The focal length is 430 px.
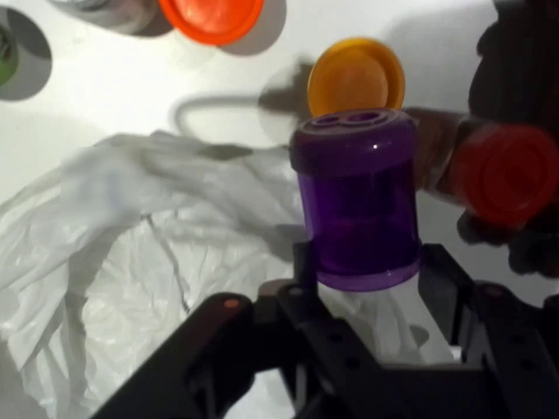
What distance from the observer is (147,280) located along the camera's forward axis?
288mm

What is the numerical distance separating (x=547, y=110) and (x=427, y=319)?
0.168 metres

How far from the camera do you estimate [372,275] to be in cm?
15.3

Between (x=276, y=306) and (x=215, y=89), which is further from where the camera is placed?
(x=215, y=89)

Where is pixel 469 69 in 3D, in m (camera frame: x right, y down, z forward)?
(0.123, -0.090, 0.273)

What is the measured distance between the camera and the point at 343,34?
10.33 inches

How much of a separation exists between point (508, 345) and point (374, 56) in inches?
6.59

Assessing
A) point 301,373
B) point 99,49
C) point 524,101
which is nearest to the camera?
point 301,373

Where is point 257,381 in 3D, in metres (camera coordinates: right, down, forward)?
(-0.016, 0.129, 0.320)

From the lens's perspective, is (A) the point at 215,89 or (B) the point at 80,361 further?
(B) the point at 80,361

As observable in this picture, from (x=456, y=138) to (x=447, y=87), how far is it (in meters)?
0.092

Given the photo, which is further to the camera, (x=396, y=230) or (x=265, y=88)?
(x=265, y=88)

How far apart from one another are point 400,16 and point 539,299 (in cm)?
23.8

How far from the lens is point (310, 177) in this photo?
5.92 inches

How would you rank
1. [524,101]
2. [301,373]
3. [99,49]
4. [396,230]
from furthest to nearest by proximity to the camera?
1. [524,101]
2. [99,49]
3. [396,230]
4. [301,373]

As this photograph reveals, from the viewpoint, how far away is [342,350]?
9.2cm

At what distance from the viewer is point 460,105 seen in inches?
10.99

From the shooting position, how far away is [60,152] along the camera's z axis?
0.272 meters

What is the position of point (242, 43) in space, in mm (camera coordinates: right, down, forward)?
(-22, -101, 261)

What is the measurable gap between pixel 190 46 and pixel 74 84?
2.88 inches

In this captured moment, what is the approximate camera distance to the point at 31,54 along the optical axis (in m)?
0.255

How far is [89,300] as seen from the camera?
295 mm

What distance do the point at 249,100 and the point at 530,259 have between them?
9.11 inches
